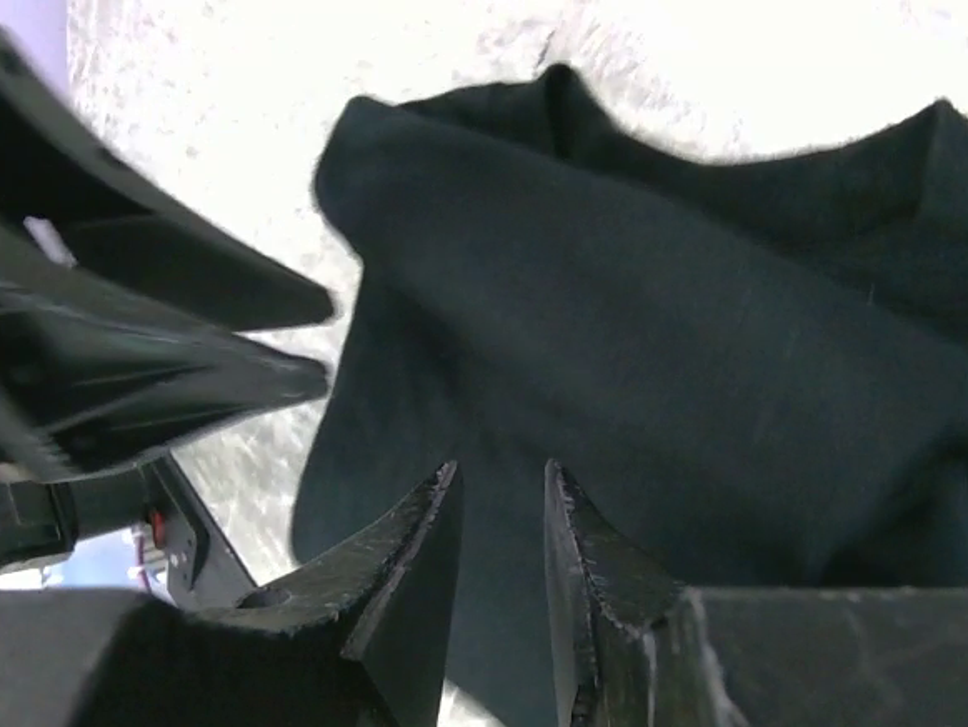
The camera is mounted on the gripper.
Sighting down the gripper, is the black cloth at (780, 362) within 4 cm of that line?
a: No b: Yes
a
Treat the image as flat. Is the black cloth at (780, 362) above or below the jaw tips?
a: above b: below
a
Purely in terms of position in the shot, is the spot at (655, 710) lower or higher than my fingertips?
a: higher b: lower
b
